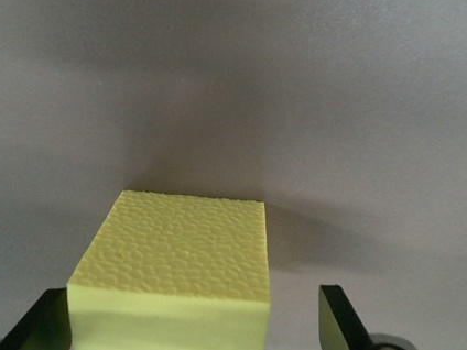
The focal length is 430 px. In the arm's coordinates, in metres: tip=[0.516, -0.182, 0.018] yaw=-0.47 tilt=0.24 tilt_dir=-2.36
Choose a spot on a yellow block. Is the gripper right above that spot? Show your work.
Yellow block: at (170, 281)
Going straight down, the gripper lands at: (195, 294)
Error right in the picture ≈ -0.002 m
Error up in the picture ≈ 0.029 m
Picture right, in the arm's axes = (cos(yaw), sin(yaw)) = (cos(-0.47), sin(-0.47)) = (0.892, -0.453)
Picture up, in the arm's axes = (-sin(yaw), cos(yaw)) = (0.453, 0.892)
Move = error right × picture right + error up × picture up = -0.002 × (0.892, -0.453) + 0.029 × (0.453, 0.892) = (0.011, 0.027) m
Target = tip + move = (0.516, -0.182) + (0.011, 0.027) = (0.527, -0.155) m
Distance to move = √(0.011² + 0.027²) = 0.029 m
Lined up (within 0.02 m)? 0.029 ≥ 0.02, so no
